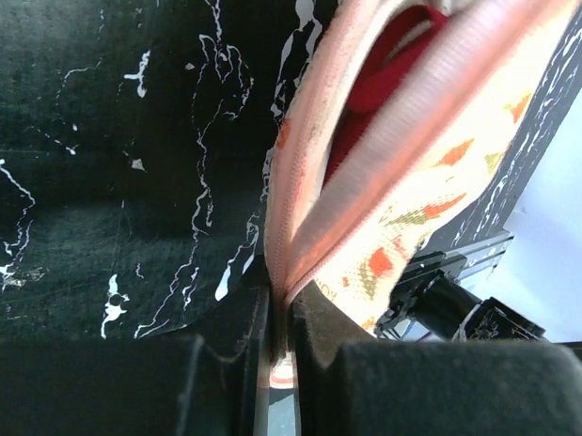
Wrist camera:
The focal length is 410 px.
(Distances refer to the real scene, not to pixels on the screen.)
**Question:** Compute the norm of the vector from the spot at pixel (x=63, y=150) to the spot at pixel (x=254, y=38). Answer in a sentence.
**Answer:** A string stretched from the spot at pixel (x=63, y=150) to the spot at pixel (x=254, y=38) would measure 86 mm.

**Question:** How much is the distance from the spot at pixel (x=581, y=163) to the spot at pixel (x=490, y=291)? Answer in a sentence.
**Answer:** The vector from the spot at pixel (x=581, y=163) to the spot at pixel (x=490, y=291) has a length of 251 mm.

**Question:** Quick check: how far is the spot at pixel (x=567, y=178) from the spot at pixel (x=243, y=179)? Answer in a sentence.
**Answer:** The real-world distance between the spot at pixel (x=567, y=178) and the spot at pixel (x=243, y=179) is approximately 599 mm.

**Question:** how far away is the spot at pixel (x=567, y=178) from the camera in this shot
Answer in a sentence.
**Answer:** From where the picture was taken, the spot at pixel (x=567, y=178) is about 608 mm away.

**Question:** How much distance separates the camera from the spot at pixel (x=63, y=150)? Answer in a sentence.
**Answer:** In this image, the depth of the spot at pixel (x=63, y=150) is roughly 138 mm.

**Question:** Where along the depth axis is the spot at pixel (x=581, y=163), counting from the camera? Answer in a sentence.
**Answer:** The distance between the lens and the spot at pixel (x=581, y=163) is 594 mm.

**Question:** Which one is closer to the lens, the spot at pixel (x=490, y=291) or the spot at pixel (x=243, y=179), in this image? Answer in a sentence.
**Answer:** The nearer to the camera, of the spot at pixel (x=490, y=291) and the spot at pixel (x=243, y=179), is the spot at pixel (x=243, y=179).

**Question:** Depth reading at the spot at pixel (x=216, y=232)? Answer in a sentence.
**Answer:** The camera is separated from the spot at pixel (x=216, y=232) by 208 mm.

